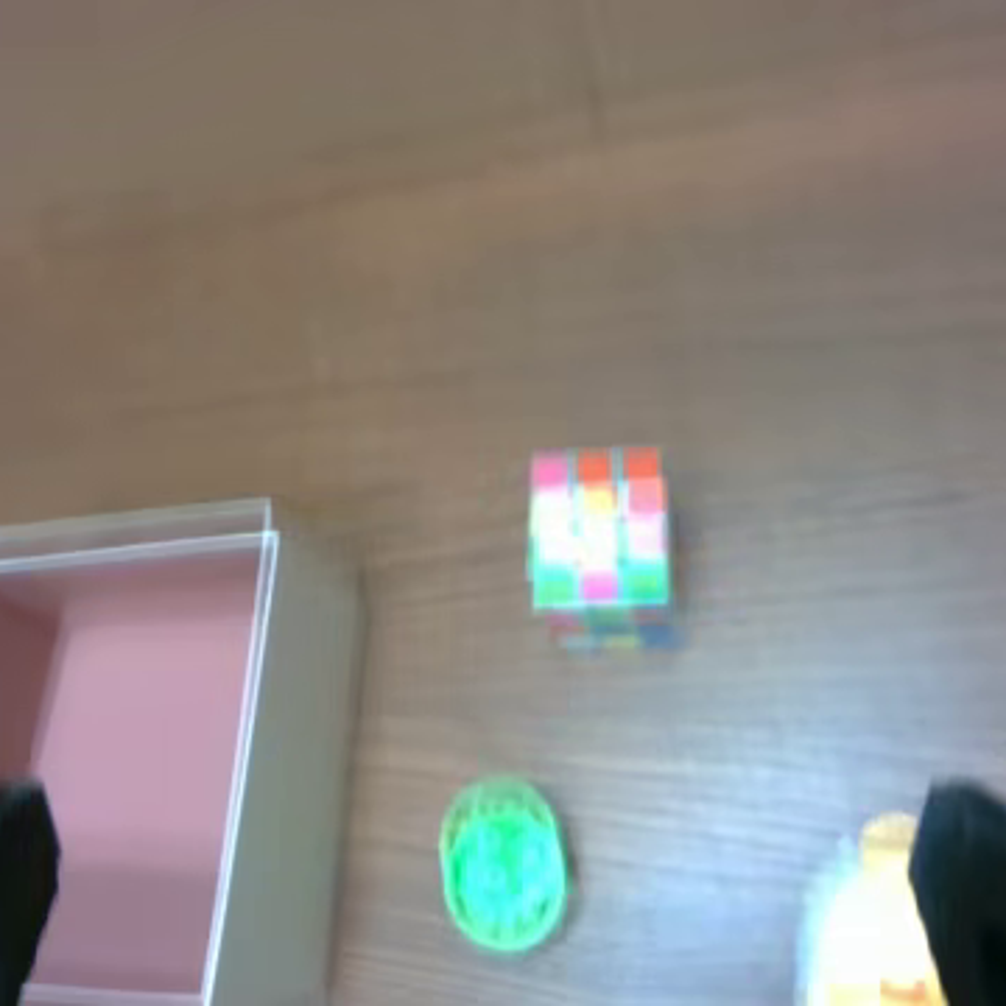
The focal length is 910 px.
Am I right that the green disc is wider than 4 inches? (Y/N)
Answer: N.
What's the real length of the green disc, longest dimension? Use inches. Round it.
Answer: Roughly 3 inches at its longest.
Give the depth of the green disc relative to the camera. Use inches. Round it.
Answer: It's roughly 15 inches from the lens.
